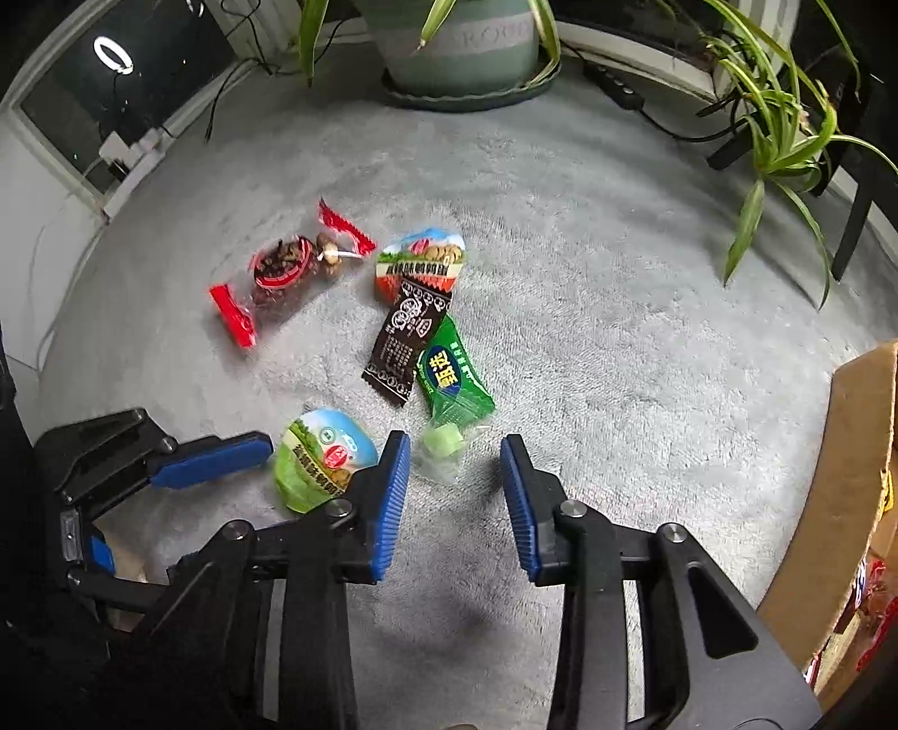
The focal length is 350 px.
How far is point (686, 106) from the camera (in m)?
0.18
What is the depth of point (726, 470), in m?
0.11
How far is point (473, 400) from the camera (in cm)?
13.7
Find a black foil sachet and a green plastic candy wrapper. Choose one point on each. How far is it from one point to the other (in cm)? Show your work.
Black foil sachet: pixel (406, 342), depth ~ 14.1 cm
Green plastic candy wrapper: pixel (454, 382), depth ~ 14.0 cm
Gap in the image plane ~ 2.6 cm
Depth gap = 14.1 - 14.0 = 0.1 cm
Total distance = sqrt(gap in the image plane**2 + depth gap**2) = sqrt(2.6**2 + 0.1**2) = 2.6 cm
